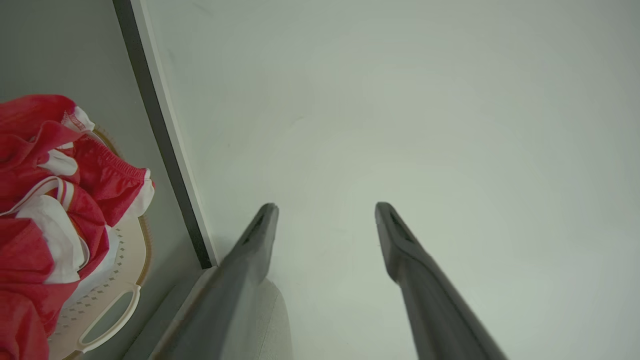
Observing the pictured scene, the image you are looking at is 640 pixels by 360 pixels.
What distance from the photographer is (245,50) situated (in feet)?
1.636

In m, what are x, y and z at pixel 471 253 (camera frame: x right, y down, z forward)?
(0.445, 0.187, 0.714)

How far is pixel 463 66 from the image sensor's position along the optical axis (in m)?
0.475

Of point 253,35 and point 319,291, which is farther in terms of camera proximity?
point 319,291

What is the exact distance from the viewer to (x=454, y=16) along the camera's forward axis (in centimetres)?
43.4

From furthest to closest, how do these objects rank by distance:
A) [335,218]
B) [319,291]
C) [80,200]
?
1. [319,291]
2. [335,218]
3. [80,200]

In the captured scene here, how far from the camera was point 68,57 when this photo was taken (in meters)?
0.403

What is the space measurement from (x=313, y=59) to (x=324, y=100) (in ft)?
0.274

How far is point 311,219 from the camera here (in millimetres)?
715

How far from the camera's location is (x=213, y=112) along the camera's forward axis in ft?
1.890

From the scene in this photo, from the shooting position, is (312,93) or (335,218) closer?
(312,93)

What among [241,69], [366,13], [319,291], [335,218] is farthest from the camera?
[319,291]

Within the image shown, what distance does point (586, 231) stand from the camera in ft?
2.038

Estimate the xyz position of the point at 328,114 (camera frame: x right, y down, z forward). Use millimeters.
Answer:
(17, -171, 550)

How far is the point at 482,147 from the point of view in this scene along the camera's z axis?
0.553m

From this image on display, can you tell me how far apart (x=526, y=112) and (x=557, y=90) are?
0.212 ft

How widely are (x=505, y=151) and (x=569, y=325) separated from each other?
772 millimetres

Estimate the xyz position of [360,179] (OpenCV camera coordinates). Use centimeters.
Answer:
(10.2, -2.8, 62.9)

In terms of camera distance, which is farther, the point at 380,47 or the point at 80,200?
the point at 380,47

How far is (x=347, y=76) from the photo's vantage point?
506mm

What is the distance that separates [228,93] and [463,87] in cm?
50.3

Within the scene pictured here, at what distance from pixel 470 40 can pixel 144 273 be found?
73.5cm

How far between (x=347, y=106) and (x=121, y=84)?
49.6 cm
